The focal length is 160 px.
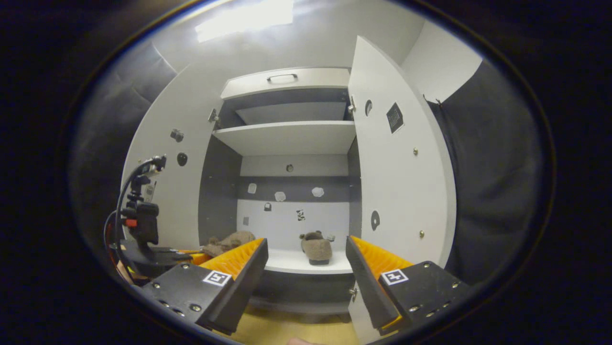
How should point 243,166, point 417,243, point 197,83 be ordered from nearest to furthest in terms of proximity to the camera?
point 417,243 < point 197,83 < point 243,166

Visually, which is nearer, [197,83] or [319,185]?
[197,83]

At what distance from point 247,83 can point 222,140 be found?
0.279 metres

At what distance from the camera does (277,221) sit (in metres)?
0.612

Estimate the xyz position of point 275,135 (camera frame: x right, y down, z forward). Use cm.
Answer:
(-10.7, -15.8, 49.6)

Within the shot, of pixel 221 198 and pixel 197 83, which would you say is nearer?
pixel 197 83

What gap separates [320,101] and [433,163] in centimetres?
52.5

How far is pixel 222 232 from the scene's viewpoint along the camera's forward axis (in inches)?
19.74

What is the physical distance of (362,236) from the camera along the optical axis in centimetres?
30.3

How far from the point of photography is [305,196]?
62.7 cm

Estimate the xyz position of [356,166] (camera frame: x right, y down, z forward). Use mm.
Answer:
(162, -34, 478)

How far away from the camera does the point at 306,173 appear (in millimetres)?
651

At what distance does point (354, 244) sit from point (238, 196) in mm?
630

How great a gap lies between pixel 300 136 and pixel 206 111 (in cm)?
34.1

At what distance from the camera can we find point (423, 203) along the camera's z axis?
0.383 feet

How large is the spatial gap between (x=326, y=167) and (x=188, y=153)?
0.523 metres

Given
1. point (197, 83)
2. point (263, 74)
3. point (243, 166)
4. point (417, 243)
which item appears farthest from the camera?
point (243, 166)

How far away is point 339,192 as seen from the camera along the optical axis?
2.007ft

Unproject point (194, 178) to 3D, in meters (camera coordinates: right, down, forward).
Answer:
(-0.331, 0.009, 0.364)

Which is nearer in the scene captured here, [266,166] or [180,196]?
[180,196]

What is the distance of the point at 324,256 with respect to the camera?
13.55 inches

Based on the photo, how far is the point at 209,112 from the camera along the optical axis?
0.396 m

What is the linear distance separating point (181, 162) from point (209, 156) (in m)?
0.140
